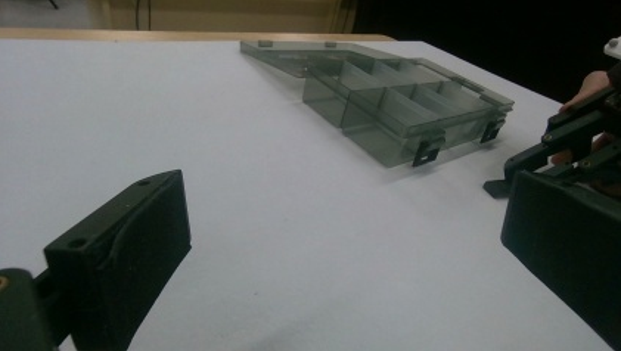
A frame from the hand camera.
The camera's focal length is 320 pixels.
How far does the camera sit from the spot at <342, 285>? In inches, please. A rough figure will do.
Estimated at 7 inches.

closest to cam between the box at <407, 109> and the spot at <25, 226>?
Closer: the spot at <25, 226>

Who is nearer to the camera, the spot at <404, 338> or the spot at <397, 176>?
The spot at <404, 338> is nearer the lens.

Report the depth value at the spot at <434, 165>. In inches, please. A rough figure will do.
Approximately 11 inches.

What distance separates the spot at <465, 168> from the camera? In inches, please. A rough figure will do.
Roughly 12 inches.

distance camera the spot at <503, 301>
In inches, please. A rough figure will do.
Somewhere near 7 inches.

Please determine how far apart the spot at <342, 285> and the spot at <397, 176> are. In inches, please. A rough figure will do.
Estimated: 5 inches.

